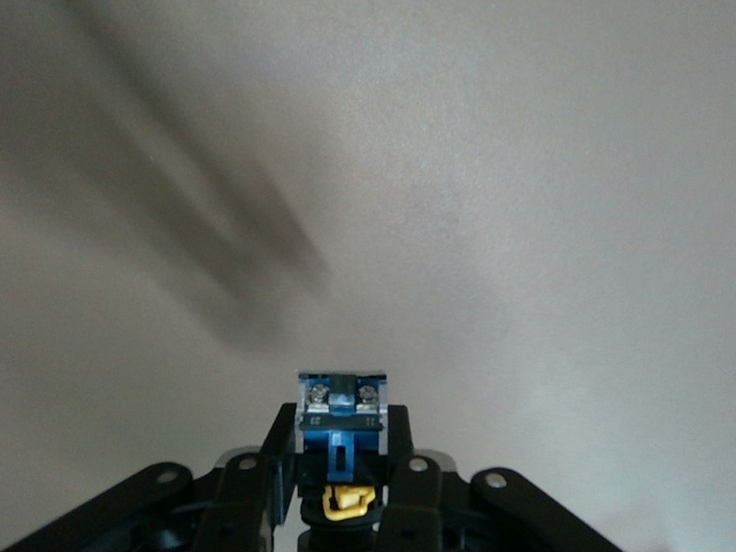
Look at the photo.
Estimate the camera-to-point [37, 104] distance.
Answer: 15.7cm
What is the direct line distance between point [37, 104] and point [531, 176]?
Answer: 19.8cm
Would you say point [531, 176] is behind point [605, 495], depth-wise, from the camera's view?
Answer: no
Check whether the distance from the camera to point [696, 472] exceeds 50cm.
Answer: no
